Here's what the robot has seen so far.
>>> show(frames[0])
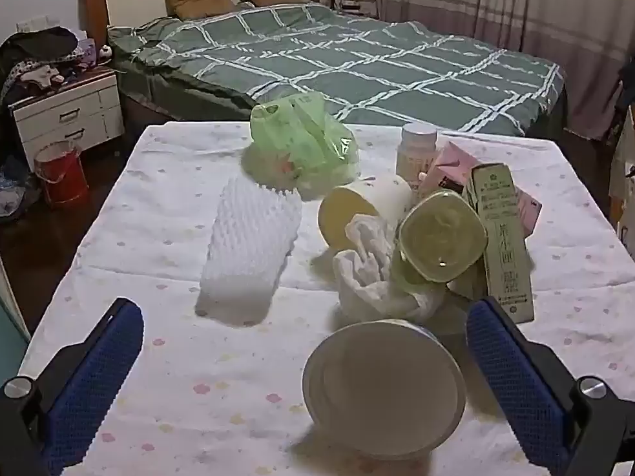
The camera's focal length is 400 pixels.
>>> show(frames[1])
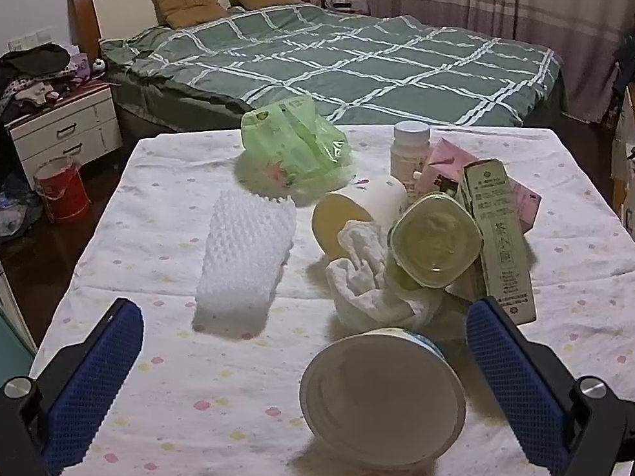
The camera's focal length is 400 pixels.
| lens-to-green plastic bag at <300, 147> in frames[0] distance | 46 centimeters |
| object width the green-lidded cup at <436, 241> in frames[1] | 5 centimeters |
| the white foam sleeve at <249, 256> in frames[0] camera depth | 34 centimeters |
